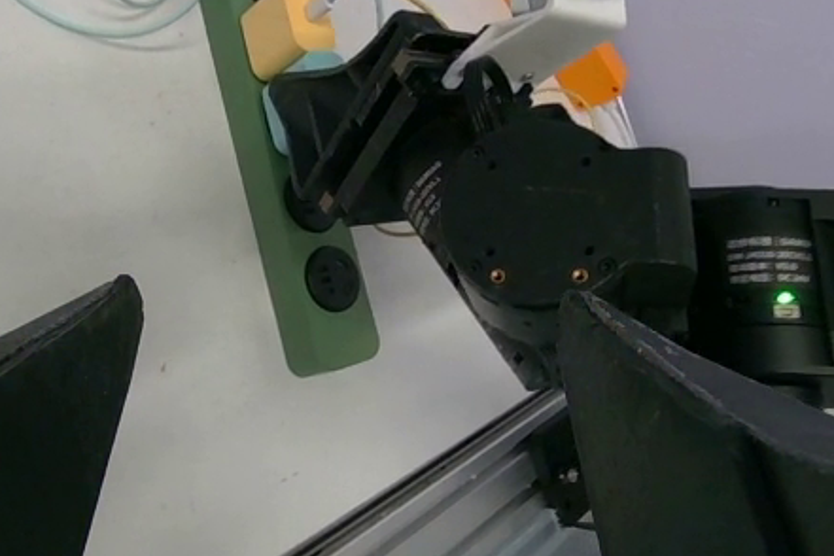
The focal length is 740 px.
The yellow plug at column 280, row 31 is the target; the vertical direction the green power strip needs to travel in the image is up.
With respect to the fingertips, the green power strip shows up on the left side of the frame.
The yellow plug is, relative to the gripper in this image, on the left.
